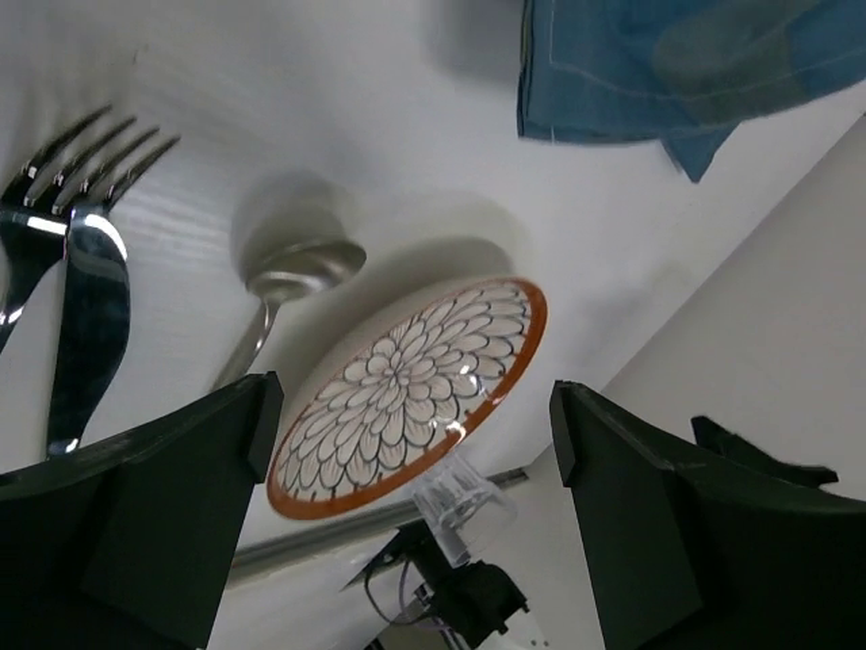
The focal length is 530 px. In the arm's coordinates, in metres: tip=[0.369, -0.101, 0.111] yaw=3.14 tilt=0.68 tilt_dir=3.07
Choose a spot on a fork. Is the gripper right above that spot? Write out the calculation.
Fork: at (34, 222)
Where the gripper would land: (250, 206)
Gap right in the image ≈ -0.061 m
Gap up in the image ≈ 0.028 m, after correcting for the viewing angle (in raw pixels, the point is below the landing spot)
Image right, in the arm's axes = (cos(yaw), sin(yaw)) = (cos(3.14), sin(3.14)) = (-1.000, 0.002)
Image up, in the arm's axes = (-sin(yaw), cos(yaw)) = (-0.002, -1.000)
Move = gap right * image right + gap up * image up = -0.061 * (-1.000, 0.002) + 0.028 * (-0.002, -1.000) = (0.061, -0.028) m
New position = tip + move = (0.369, -0.101) + (0.061, -0.028) = (0.430, -0.129) m
Length of the move = sqrt(0.061^2 + (-0.028)^2) = 0.067 m
Lined up (within 0.02 m)? 0.067 >= 0.02, so no
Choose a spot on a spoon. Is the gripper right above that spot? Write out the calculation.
Spoon: at (305, 270)
Where the gripper would land: (250, 206)
Gap right in the image ≈ 0.009 m
Gap up in the image ≈ -0.028 m
Image right, in the arm's axes = (cos(yaw), sin(yaw)) = (cos(3.14), sin(3.14)) = (-1.000, 0.002)
Image up, in the arm's axes = (-sin(yaw), cos(yaw)) = (-0.002, -1.000)
Move = gap right * image right + gap up * image up = 0.009 * (-1.000, 0.002) + (-0.028) * (-0.002, -1.000) = (-0.009, 0.028) m
New position = tip + move = (0.369, -0.101) + (-0.009, 0.028) = (0.360, -0.073) m
Length of the move = sqrt((-0.009)^2 + 0.028^2) = 0.029 m
Lined up (within 0.02 m)? 0.029 >= 0.02, so no
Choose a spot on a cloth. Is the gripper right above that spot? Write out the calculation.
Cloth: at (617, 71)
Where the gripper would land: (250, 206)
Gap right in the image ≈ 0.162 m
Gap up in the image ≈ 0.012 m
Image right, in the arm's axes = (cos(yaw), sin(yaw)) = (cos(3.14), sin(3.14)) = (-1.000, 0.002)
Image up, in the arm's axes = (-sin(yaw), cos(yaw)) = (-0.002, -1.000)
Move = gap right * image right + gap up * image up = 0.162 * (-1.000, 0.002) + 0.012 * (-0.002, -1.000) = (-0.162, -0.012) m
New position = tip + move = (0.369, -0.101) + (-0.162, -0.012) = (0.207, -0.113) m
Length of the move = sqrt((-0.162)^2 + (-0.012)^2) = 0.162 m
Lined up (within 0.02 m)? 0.162 >= 0.02, so no
